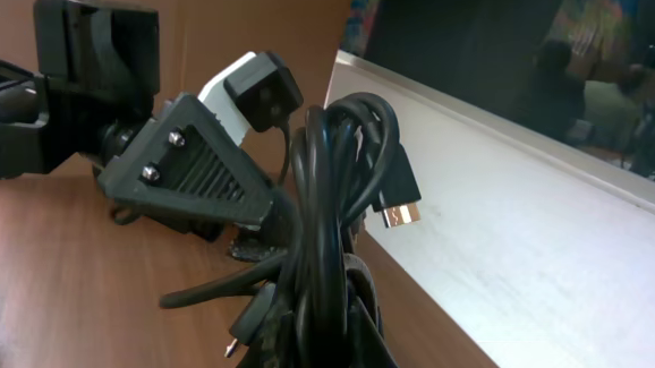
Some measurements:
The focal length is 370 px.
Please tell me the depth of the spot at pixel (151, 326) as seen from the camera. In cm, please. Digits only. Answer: 56.6
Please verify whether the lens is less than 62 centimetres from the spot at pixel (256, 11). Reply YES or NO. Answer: NO
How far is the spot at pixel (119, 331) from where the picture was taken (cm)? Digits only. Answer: 54.8
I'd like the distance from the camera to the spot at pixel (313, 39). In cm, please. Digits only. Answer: 99.5
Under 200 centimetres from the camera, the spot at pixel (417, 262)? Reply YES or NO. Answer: YES
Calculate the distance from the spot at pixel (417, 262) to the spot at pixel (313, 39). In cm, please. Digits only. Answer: 64.0
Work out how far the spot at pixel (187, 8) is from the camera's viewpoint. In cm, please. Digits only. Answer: 80.4
